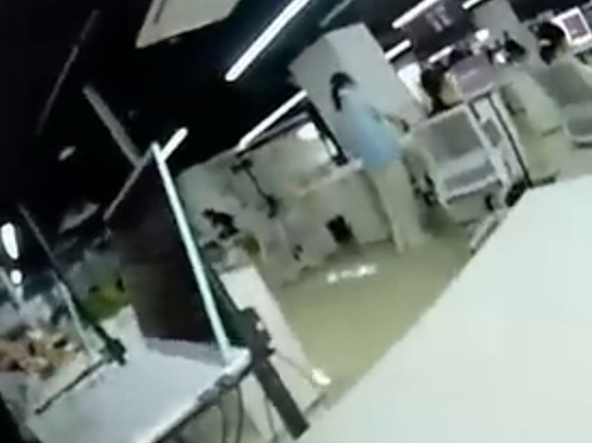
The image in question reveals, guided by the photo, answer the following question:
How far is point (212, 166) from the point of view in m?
5.190

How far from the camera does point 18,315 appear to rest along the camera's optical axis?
3719mm

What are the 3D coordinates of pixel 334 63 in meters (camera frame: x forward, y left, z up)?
(4.873, -0.505, 1.756)

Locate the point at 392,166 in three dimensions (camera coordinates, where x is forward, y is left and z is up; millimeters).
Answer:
(3591, -782, 453)

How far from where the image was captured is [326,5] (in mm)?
4928

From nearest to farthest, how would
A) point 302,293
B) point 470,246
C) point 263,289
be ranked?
1. point 263,289
2. point 470,246
3. point 302,293

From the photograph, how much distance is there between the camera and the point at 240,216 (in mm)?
5090

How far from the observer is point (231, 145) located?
5.318 metres

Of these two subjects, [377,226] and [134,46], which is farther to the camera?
[377,226]

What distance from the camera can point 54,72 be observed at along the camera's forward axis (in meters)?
0.458

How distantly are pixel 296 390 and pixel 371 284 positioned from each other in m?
1.659

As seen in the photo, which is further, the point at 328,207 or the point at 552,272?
the point at 328,207

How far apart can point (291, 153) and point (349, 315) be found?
2.394 meters

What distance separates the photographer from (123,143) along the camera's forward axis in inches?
23.73

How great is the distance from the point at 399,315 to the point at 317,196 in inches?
88.53

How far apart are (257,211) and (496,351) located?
15.177 ft

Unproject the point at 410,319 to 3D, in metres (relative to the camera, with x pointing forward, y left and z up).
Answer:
(2.624, -0.694, -0.543)

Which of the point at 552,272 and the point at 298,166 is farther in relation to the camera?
the point at 298,166

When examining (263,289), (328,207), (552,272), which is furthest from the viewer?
(328,207)

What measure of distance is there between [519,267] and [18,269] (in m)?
4.461

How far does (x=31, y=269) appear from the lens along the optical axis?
394.1 cm

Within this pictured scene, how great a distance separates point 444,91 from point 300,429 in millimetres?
2733

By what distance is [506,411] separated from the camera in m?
0.392
